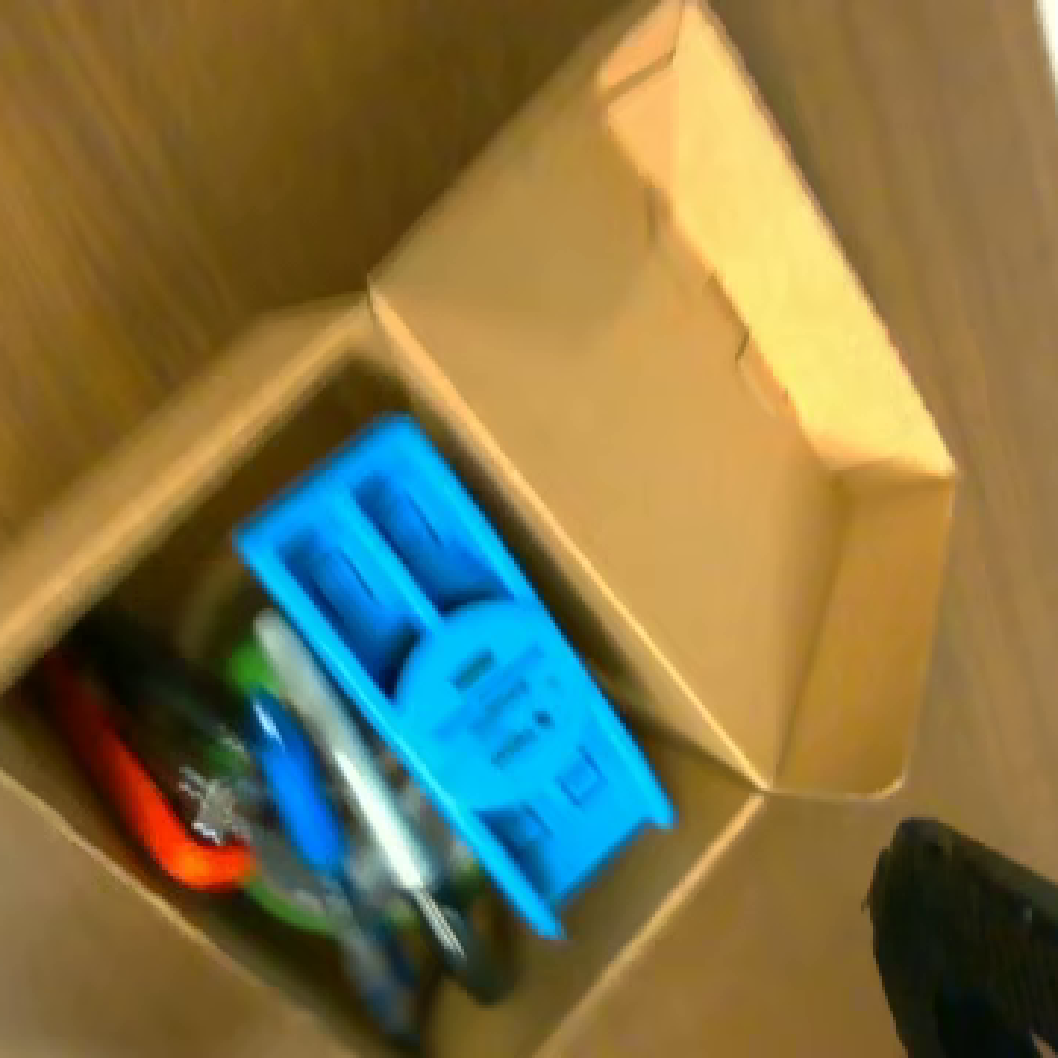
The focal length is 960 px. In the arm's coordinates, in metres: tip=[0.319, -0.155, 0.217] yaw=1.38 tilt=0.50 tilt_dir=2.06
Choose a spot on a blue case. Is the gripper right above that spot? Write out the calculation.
Blue case: pixel (377, 556)
Going straight down, the gripper lands at: (138, 535)
Error right in the picture: about 0.044 m
Error up in the picture: about 0.008 m, after correcting for the viewing angle (in raw pixels, the point is below the landing spot)
Picture right, in the arm's axes = (cos(yaw), sin(yaw)) = (cos(1.38), sin(1.38)) = (0.190, 0.982)
Picture up, in the arm's axes = (-sin(yaw), cos(yaw)) = (-0.982, 0.190)
Move = error right * picture right + error up * picture up = 0.044 * (0.190, 0.982) + 0.008 * (-0.982, 0.190) = (0.001, 0.045) m
New position = tip + move = (0.319, -0.155) + (0.001, 0.045) = (0.320, -0.110) m
Distance to move = sqrt(0.001^2 + 0.045^2) = 0.045 m
Lined up (within 0.02 m)? 0.045 >= 0.02, so no
